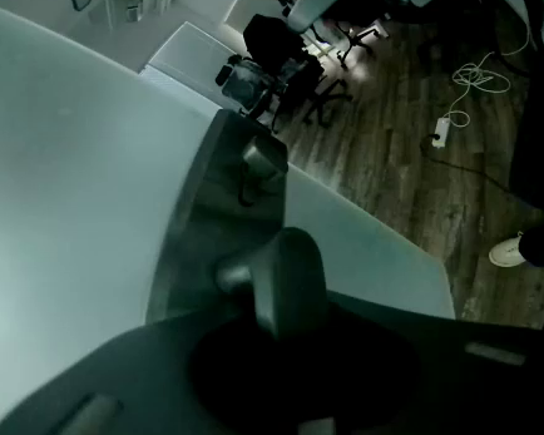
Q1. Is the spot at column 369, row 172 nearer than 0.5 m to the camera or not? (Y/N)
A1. N

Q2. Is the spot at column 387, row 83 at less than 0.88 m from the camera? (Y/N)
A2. N

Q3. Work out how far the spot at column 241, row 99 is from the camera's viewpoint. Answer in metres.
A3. about 2.6 m

